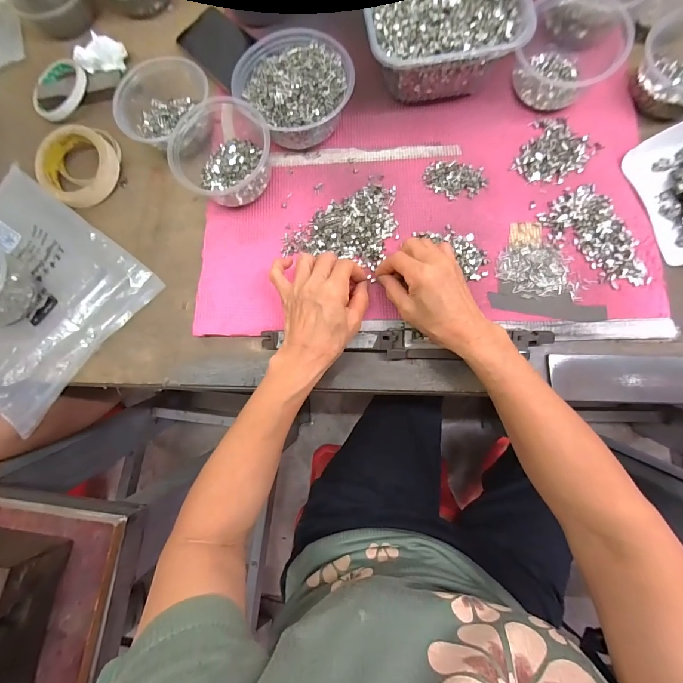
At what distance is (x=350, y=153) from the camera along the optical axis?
1.396ft

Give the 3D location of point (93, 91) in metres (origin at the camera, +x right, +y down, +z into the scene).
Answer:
(-0.340, -0.344, 0.464)

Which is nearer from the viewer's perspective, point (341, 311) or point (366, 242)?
point (341, 311)

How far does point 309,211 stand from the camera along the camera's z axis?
1.360ft

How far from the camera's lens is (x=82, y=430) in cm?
70.9

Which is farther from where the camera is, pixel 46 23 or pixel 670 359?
pixel 46 23

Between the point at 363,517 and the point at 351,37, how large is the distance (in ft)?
2.085

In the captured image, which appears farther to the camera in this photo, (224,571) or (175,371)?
(175,371)

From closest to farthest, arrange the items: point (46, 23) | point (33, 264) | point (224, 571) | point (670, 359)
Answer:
point (224, 571) → point (670, 359) → point (33, 264) → point (46, 23)

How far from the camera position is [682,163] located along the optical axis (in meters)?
0.385

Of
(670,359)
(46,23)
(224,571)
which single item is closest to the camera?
(224,571)

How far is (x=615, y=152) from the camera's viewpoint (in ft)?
1.304

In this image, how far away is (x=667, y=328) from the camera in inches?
13.97

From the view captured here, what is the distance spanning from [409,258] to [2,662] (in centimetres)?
56.8

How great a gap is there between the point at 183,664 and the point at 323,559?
9.06 inches

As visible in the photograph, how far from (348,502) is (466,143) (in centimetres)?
51.4

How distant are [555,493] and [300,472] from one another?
32.80 inches

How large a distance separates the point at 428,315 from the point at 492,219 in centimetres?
17.0

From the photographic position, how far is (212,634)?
23.2 cm

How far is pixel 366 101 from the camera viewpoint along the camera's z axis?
1.416 ft

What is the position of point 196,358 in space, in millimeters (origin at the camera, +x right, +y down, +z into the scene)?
(-170, 20, 398)

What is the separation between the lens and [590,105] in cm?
40.5

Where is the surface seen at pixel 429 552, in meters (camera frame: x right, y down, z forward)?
(0.106, 0.255, 0.408)
